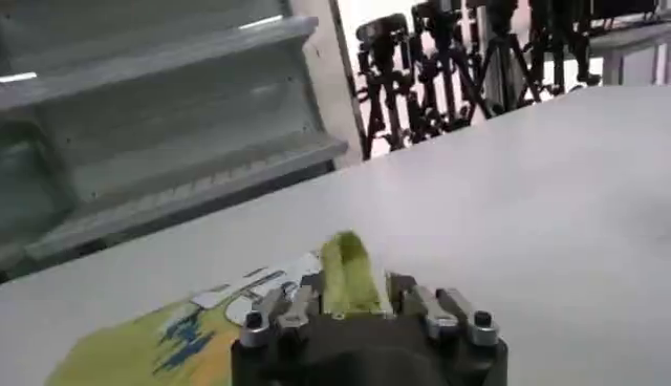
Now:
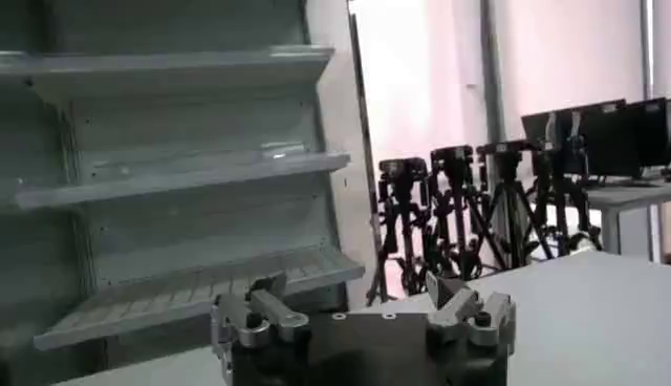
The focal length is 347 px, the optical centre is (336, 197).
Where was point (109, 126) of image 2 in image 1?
[35, 18]
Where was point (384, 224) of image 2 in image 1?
[366, 100]
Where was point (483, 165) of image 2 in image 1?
[474, 21]
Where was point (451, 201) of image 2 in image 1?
[438, 65]
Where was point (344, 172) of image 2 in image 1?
[316, 42]
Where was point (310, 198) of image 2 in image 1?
[286, 81]
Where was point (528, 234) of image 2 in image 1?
[524, 94]
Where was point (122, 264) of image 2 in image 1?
[101, 174]
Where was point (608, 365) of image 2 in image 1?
[589, 178]
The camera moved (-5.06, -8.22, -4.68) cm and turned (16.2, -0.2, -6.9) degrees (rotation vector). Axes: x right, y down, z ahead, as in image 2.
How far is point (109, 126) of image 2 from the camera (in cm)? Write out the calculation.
Same point in image 1: (35, 18)
Lens distortion: small
Corrected for the turn = (35, 18) rotated by (-16.2, 0.2, 6.9) degrees = (84, 99)
Parallax in y = 99 − 126 = -27 px
Pixels from centre = 99 − 197 = -98 px
Depth = (focal length × move down − pixels from centre × move ahead) ÷ parallax = (347 × (-8.22) − (-98) × (-4.68)) ÷ (-27) = (-2852.34 − 458.64) ÷ (-27) = -3310.98 ÷ (-27) = 122.6 cm
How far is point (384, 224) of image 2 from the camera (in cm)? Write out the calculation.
Same point in image 1: (366, 100)
Lens distortion: small
Corrected for the turn = (366, 100) rotated by (-16.2, 0.2, 6.9) degrees = (371, 204)
Parallax in y = 204 − 224 = -20 px
Pixels from centre = 204 − 197 = 7 px
Depth = (focal length × move down − pixels from centre × move ahead) ÷ parallax = (347 × (-8.22) − 7 × (-4.68)) ÷ (-20) = (-2852.34 − (-32.76)) ÷ (-20) = -2819.58 ÷ (-20) = 141.0 cm
